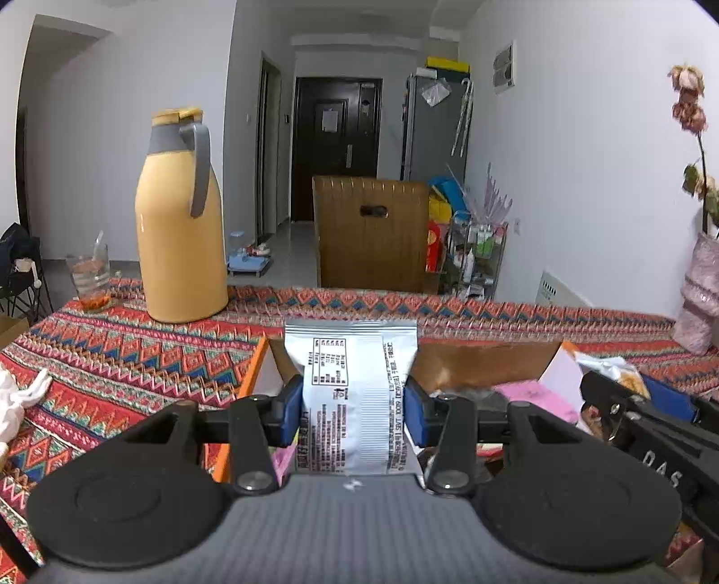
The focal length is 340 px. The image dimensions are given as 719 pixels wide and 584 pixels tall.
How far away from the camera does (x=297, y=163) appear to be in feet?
14.40

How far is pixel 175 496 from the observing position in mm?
48

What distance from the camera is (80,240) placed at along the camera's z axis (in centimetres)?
253.3

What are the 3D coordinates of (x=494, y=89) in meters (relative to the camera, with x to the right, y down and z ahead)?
(0.985, -1.487, 1.881)

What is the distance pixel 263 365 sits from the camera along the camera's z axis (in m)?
0.28

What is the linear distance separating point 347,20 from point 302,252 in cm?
288.2

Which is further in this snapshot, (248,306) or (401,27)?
(401,27)

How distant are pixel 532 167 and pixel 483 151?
2.824ft

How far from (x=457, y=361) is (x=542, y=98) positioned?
1.67 m

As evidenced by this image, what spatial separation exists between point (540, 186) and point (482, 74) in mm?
1383

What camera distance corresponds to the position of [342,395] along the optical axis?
134mm

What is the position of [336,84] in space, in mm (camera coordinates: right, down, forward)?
(-240, -2949, 3904)

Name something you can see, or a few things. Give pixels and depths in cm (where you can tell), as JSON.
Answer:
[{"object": "tall yellow thermos", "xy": [180, 225], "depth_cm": 39.9}, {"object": "pink packet", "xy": [539, 395]}, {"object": "open cardboard box", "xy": [485, 360], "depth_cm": 32.6}, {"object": "patterned tablecloth", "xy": [113, 360], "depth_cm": 34.6}, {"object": "glass", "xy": [90, 279]}, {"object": "silver snack packet", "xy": [353, 382], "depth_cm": 13.9}]

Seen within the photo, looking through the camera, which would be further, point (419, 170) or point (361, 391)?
point (419, 170)

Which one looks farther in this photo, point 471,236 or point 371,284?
point 471,236

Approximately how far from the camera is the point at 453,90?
2.39 m

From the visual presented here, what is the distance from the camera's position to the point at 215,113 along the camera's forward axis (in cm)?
214.3

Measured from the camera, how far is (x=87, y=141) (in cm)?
212.3
